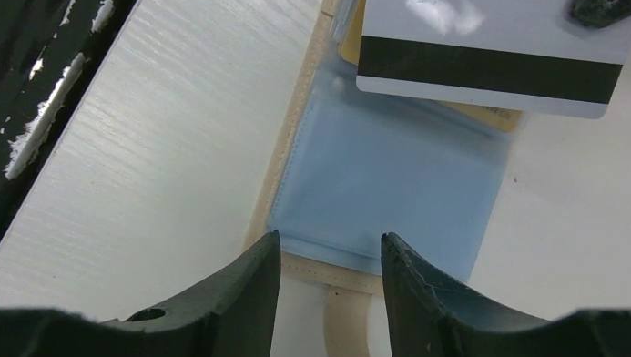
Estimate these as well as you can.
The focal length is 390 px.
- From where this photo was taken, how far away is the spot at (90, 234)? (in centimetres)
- 14.3 cm
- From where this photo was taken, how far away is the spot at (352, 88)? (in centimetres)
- 15.0 cm
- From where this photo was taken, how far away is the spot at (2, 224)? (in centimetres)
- 13.6 cm
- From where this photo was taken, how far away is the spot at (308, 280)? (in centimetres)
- 16.7 cm
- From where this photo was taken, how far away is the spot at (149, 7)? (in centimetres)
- 13.5 cm
